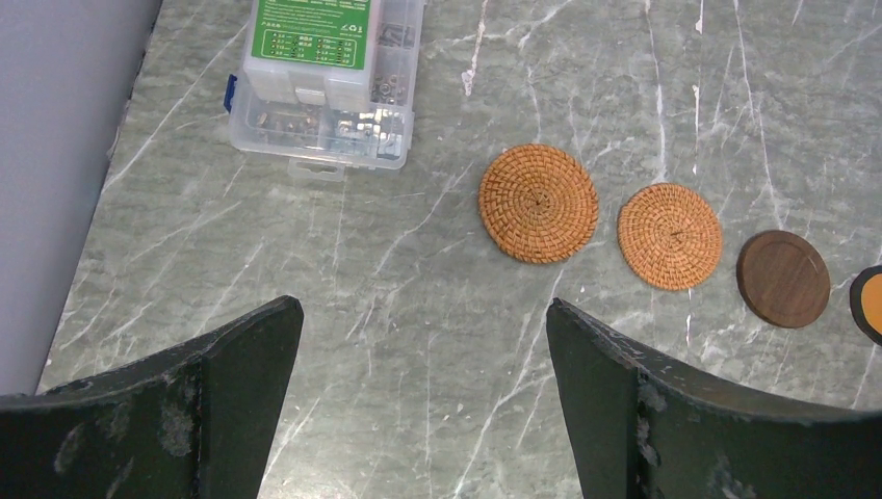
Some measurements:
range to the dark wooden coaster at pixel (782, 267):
41 centimeters.
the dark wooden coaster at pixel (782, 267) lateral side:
Right.
